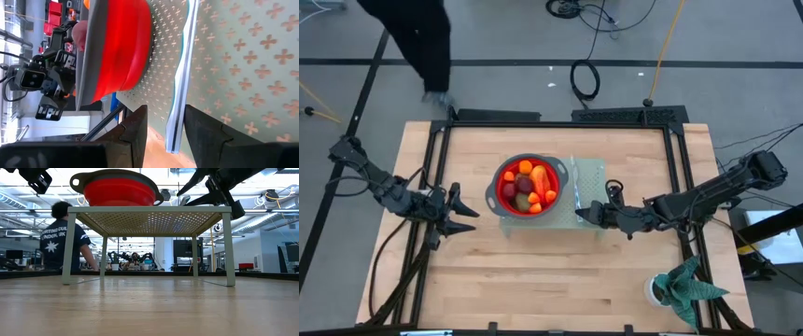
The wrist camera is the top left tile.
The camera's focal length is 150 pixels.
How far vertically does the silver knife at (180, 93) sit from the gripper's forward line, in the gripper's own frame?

1.0 cm up.

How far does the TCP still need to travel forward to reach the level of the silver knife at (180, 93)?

0.7 cm.

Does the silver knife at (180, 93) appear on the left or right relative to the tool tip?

Right.

